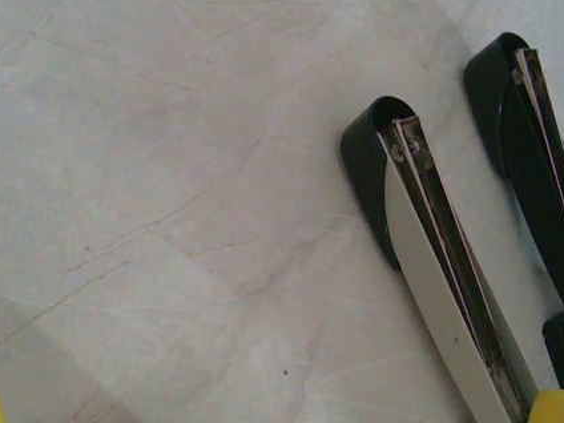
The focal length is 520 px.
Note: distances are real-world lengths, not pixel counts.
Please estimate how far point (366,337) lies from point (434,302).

3.0 cm

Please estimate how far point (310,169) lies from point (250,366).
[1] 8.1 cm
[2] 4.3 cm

1

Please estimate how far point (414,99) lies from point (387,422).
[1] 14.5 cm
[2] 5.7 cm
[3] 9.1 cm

1

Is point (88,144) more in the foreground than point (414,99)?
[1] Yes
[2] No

1

